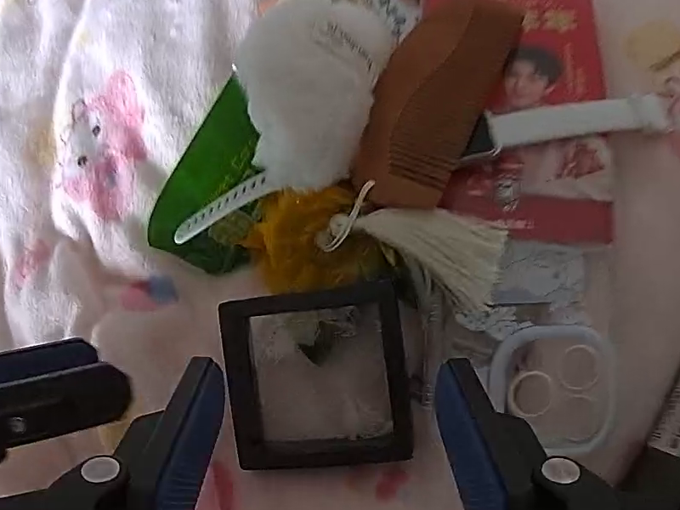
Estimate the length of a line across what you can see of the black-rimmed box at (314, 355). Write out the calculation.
Physical span ~ 6.9 cm
Edges: (306, 293), (329, 466)
Span in the image = sqrt((329 - 306)**2 + (466 - 293)**2) = 175 px
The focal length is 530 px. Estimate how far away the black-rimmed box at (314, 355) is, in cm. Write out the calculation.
Depth = focal length * physical span / span in the image = 530 * 6.9 / 175 = 20.9 cm
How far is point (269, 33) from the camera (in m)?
0.204
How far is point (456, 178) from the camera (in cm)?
21.2
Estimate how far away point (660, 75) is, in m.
0.202
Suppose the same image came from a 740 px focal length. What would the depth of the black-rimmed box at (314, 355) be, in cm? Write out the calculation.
Depth = focal length * physical span / span in the image = 740 * 6.9 / 175 = 29.2 cm
